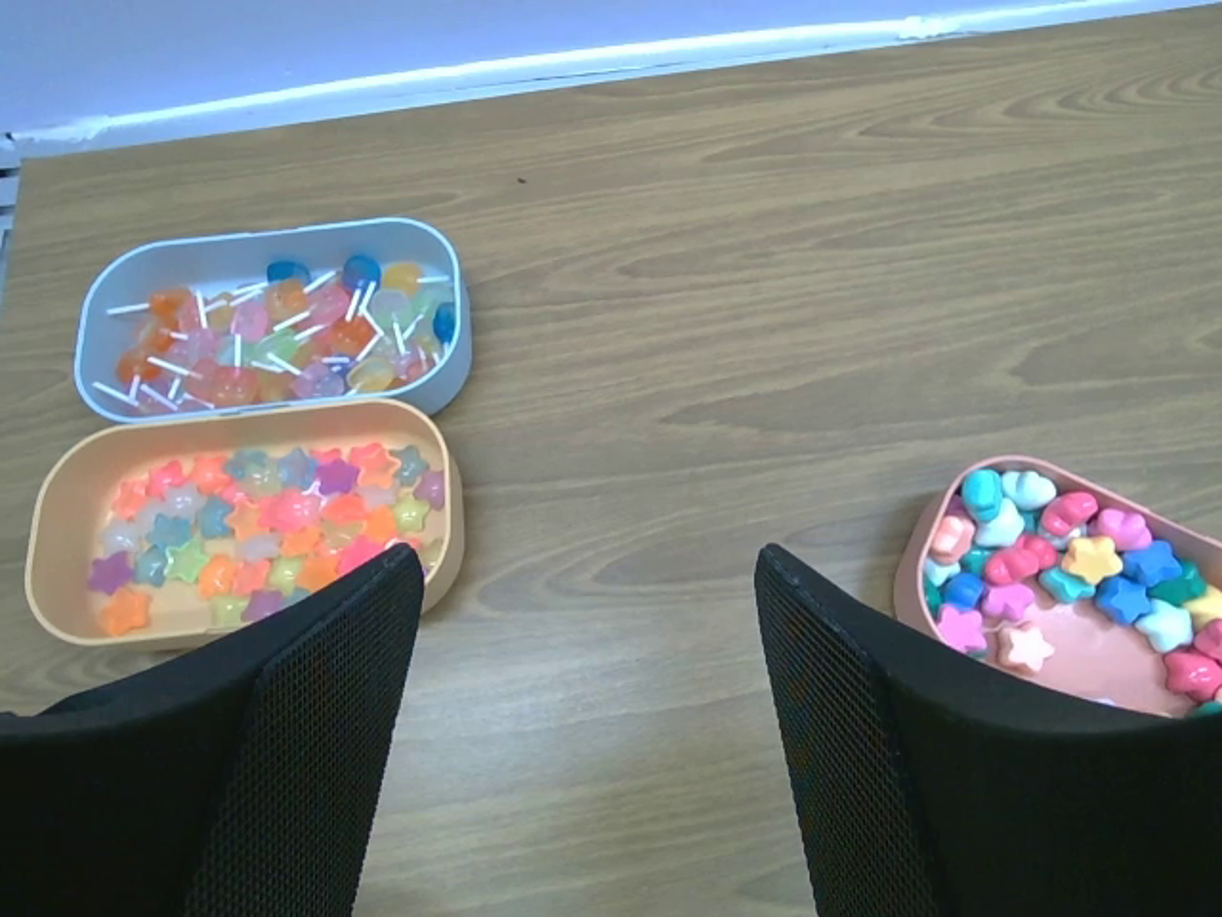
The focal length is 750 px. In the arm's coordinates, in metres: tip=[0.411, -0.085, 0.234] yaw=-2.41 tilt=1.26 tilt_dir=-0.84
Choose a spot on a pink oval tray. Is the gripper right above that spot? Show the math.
Pink oval tray: at (1104, 660)
Where the gripper would land: (609, 680)
Error right in the picture ≈ 0.230 m
Error up in the picture ≈ 0.007 m
Picture right, in the arm's axes = (cos(yaw), sin(yaw)) = (cos(-2.41), sin(-2.41)) = (-0.744, -0.668)
Picture up, in the arm's axes = (-sin(yaw), cos(yaw)) = (0.668, -0.744)
Move = error right · picture right + error up · picture up = 0.230 · (-0.744, -0.668) + 0.007 · (0.668, -0.744) = (-0.166, -0.159) m
Target = tip + move = (0.411, -0.085) + (-0.166, -0.159) = (0.245, -0.244) m
Distance to move = √((-0.166)² + (-0.159)²) = 0.230 m
Lined up (within 0.02 m)? 0.230 ≥ 0.02, so no
